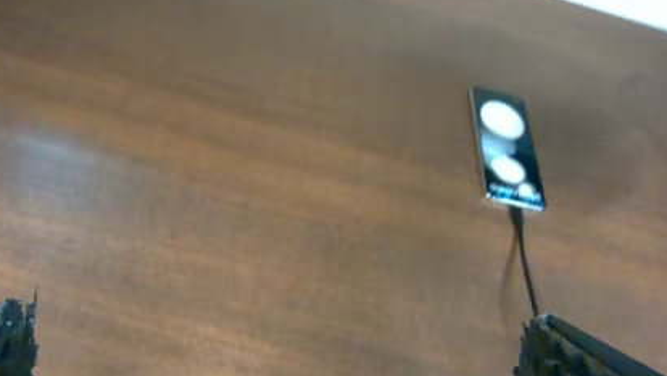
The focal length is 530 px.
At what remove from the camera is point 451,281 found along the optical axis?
1.660 ft

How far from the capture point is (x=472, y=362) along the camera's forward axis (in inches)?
18.47

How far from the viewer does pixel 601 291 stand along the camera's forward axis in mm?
553

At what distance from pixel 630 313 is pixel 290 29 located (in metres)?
0.475

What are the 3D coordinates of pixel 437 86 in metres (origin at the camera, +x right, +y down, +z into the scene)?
(0.127, -0.126, 0.652)

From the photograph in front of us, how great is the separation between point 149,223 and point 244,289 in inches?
3.97

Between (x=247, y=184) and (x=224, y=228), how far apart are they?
52 millimetres

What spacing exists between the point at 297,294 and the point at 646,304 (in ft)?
1.193

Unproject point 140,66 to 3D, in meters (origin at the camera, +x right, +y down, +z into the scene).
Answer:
(-0.205, -0.128, 0.533)

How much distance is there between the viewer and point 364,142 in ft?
1.864

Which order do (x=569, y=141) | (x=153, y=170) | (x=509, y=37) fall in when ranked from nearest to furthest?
(x=153, y=170) < (x=569, y=141) < (x=509, y=37)

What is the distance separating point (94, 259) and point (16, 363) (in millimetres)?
358

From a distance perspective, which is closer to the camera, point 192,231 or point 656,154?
point 192,231

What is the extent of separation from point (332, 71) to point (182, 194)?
0.244 m

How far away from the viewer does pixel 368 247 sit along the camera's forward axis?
1.636ft

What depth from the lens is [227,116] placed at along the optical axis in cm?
53.1

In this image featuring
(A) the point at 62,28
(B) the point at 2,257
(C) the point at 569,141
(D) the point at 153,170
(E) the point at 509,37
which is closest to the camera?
(B) the point at 2,257

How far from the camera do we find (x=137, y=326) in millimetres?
399

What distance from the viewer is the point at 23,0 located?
534 mm

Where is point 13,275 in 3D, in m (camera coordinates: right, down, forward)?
(-0.249, 0.068, 0.389)

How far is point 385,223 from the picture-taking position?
1.705 ft

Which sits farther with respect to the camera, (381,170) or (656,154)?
(656,154)

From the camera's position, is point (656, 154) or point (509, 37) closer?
point (656, 154)
